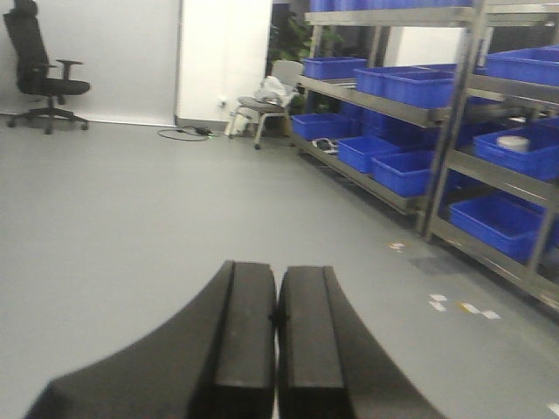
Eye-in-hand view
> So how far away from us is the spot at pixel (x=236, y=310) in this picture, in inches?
It's roughly 3.6 inches from the lens.
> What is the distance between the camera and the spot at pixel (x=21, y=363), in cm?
Its depth is about 132.7 centimeters.
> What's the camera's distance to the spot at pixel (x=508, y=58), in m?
Roughly 2.006 meters from the viewpoint.
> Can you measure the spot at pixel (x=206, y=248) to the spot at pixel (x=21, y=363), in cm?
Straight line: 95.8 centimeters.
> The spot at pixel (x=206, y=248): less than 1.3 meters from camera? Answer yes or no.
No.
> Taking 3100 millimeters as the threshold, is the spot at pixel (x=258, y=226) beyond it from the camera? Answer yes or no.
No.
